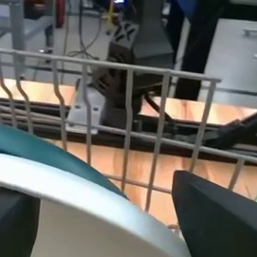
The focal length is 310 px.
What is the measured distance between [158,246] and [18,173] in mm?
45

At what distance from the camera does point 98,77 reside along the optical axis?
0.431 m

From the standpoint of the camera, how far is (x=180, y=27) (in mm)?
1268

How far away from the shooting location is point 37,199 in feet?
0.304

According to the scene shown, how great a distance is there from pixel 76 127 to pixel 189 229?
380 mm

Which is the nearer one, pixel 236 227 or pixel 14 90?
pixel 236 227

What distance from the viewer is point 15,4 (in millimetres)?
1810

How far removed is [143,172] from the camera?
1.420 feet

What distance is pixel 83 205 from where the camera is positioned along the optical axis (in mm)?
84

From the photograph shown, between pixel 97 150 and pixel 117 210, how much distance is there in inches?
14.63

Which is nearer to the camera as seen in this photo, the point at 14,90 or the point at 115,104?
the point at 115,104

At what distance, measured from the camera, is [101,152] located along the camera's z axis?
456 millimetres

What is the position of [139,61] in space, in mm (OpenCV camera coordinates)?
(11, -82, 380)

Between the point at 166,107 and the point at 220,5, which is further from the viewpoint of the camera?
the point at 220,5

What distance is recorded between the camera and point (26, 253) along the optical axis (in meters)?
0.083

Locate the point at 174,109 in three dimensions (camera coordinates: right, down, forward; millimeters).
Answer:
(82, -35, 582)

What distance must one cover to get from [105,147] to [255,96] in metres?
2.204

